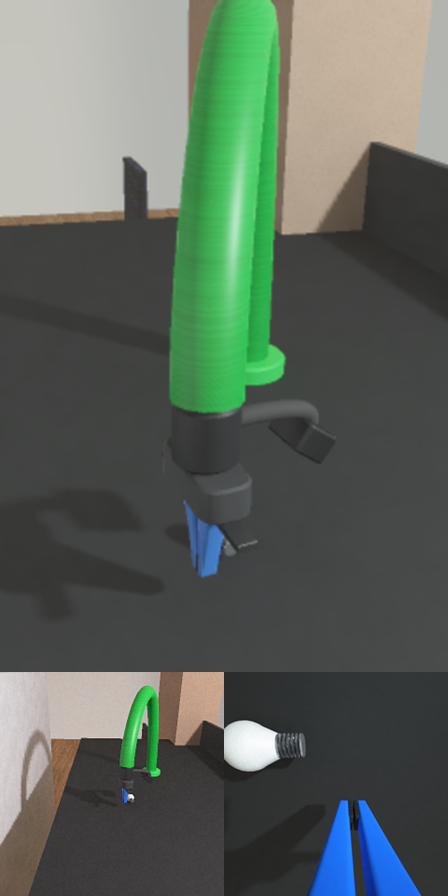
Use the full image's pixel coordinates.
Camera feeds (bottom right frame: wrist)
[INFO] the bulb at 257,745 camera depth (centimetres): 8.6
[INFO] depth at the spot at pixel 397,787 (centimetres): 13.3
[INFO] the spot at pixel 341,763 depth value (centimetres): 11.9
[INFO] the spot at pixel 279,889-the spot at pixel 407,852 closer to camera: spot at pixel 407,852
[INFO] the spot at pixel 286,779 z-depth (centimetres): 12.6
